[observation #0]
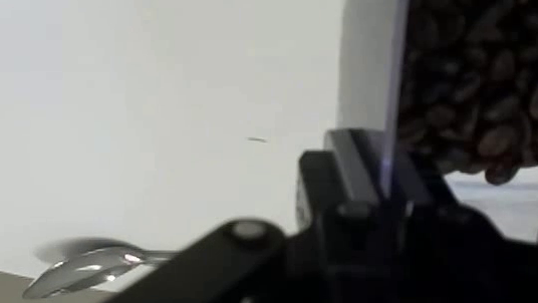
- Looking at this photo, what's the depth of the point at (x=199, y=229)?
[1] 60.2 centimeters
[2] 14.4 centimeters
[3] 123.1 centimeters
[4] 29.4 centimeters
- [1] 60.2 centimeters
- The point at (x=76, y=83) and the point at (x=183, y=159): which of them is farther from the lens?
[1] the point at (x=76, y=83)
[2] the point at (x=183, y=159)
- [2] the point at (x=183, y=159)
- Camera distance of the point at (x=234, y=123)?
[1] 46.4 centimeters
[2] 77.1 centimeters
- [1] 46.4 centimeters
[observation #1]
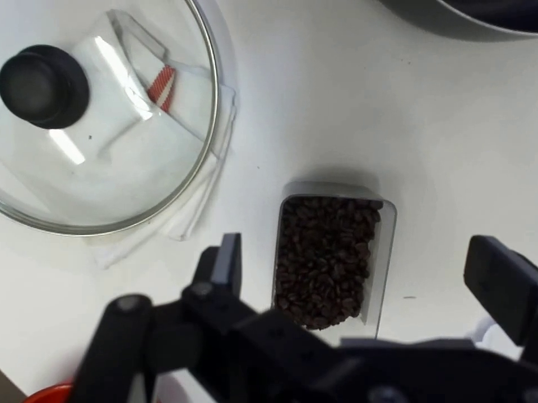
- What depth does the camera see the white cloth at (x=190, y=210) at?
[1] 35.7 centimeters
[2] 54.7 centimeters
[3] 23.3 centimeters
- [1] 35.7 centimeters
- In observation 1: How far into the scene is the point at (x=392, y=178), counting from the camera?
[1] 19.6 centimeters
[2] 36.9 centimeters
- [2] 36.9 centimeters
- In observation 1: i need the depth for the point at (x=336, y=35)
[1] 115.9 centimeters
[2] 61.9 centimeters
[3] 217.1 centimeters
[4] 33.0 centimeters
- [4] 33.0 centimeters
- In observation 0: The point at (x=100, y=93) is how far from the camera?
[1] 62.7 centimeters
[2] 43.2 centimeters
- [2] 43.2 centimeters
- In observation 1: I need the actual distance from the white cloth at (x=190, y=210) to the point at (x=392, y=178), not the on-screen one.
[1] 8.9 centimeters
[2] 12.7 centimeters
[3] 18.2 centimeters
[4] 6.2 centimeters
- [3] 18.2 centimeters
